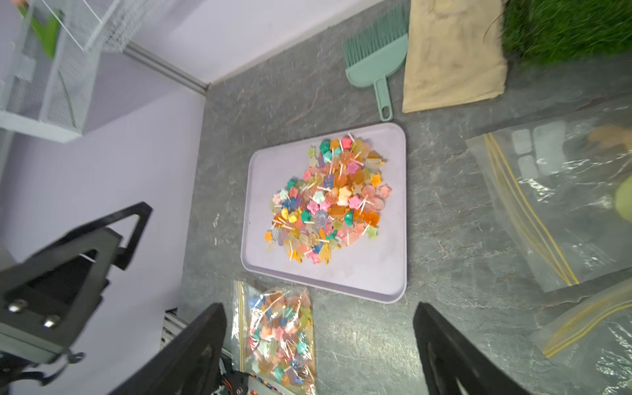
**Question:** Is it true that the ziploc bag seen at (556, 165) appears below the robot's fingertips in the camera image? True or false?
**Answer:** False.

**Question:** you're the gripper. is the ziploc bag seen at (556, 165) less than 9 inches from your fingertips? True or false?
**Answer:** false

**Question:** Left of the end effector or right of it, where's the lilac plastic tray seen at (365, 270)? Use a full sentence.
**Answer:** In this image, the lilac plastic tray seen at (365, 270) sits on the gripper's right.

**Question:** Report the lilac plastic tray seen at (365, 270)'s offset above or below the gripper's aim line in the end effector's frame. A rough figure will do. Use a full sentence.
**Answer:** The TCP, moving up or down in the gripper frame to center on the lilac plastic tray seen at (365, 270), needs to go 19 centimetres down.

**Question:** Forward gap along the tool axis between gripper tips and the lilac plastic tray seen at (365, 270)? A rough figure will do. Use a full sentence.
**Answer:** Ignoring sideways offset, the lilac plastic tray seen at (365, 270) is ahead of the fingertips along the tool axis by 21 centimetres.

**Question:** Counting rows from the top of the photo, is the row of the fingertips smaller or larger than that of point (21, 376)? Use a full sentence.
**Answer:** The row number is smaller for the fingertips.

